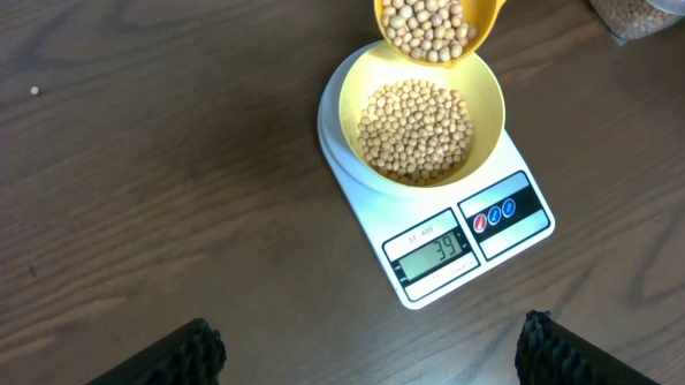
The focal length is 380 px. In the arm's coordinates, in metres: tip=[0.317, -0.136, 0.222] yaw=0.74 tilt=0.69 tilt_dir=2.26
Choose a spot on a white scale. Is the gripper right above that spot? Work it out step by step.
White scale: at (441, 238)
Where the gripper would land: (358, 309)
Offset right in the picture ≈ 0.068 m
Offset up in the picture ≈ 0.060 m
Picture right, in the arm's axes = (cos(yaw), sin(yaw)) = (cos(0.74), sin(0.74)) = (0.738, 0.674)
Picture up, in the arm's axes = (-sin(yaw), cos(yaw)) = (-0.674, 0.738)
Move = offset right × picture right + offset up × picture up = 0.068 × (0.738, 0.674) + 0.060 × (-0.674, 0.738) = (0.010, 0.090) m
Target = tip + move = (0.317, -0.136) + (0.010, 0.090) = (0.327, -0.046) m
Distance to move = √(0.010² + 0.090²) = 0.091 m
Lined up (within 0.02 m)? 0.091 ≥ 0.02, so no
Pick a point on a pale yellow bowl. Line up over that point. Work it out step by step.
Pale yellow bowl: at (380, 68)
Where the gripper would land: (358, 309)
Offset right in the picture ≈ 0.013 m
Offset up in the picture ≈ 0.185 m
Picture right, in the arm's axes = (cos(yaw), sin(yaw)) = (cos(0.74), sin(0.74)) = (0.738, 0.674)
Picture up, in the arm's axes = (-sin(yaw), cos(yaw)) = (-0.674, 0.738)
Move = offset right × picture right + offset up × picture up = 0.013 × (0.738, 0.674) + 0.185 × (-0.674, 0.738) = (-0.115, 0.145) m
Target = tip + move = (0.317, -0.136) + (-0.115, 0.145) = (0.202, 0.009) m
Distance to move = √((-0.115)² + 0.145²) = 0.185 m
Lined up before the move (within 0.02 m)? 0.185 ≥ 0.02, so no
